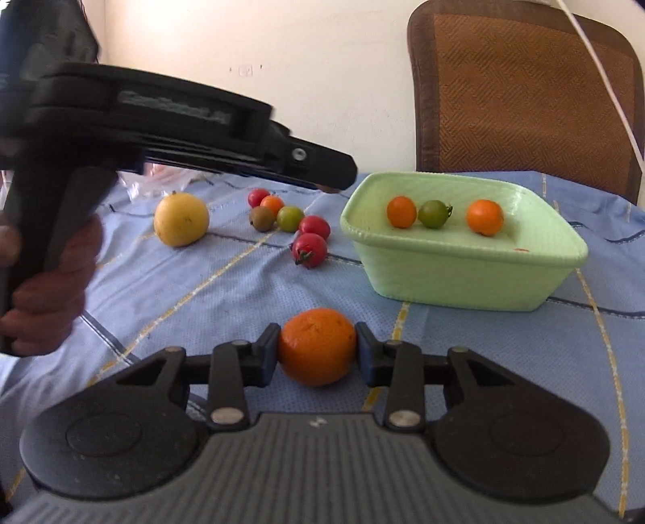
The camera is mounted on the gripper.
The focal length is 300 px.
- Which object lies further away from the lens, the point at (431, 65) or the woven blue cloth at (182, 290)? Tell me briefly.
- Farther: the point at (431, 65)
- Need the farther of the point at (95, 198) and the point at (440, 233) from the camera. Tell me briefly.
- The point at (440, 233).
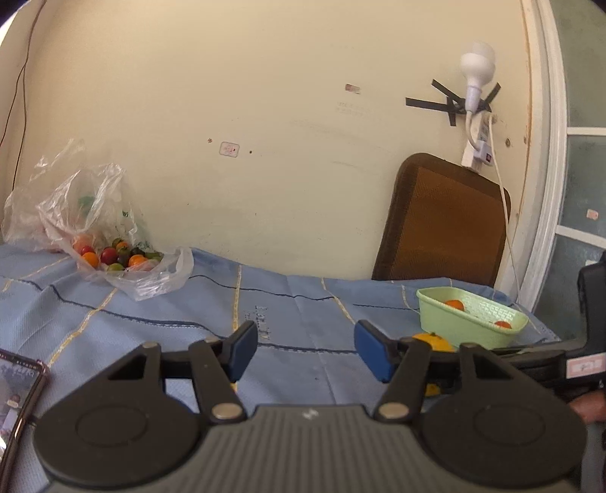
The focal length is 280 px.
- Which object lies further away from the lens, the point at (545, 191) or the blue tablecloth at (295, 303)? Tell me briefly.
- Farther: the point at (545, 191)
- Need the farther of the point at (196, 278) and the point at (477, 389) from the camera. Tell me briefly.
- The point at (196, 278).
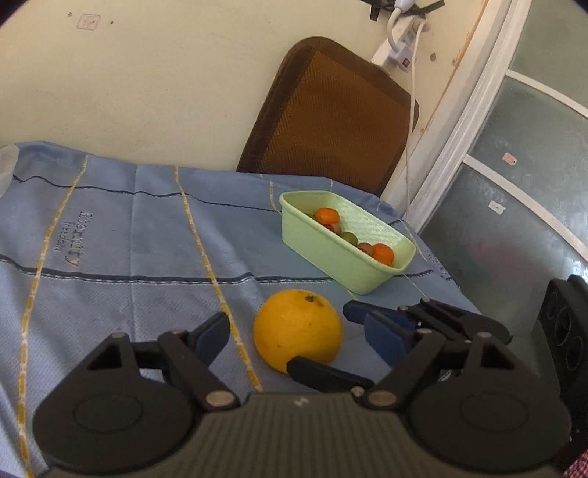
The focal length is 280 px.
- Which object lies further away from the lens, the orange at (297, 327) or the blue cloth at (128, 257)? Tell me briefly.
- Farther: the blue cloth
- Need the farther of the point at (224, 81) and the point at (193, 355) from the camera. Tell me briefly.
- The point at (224, 81).
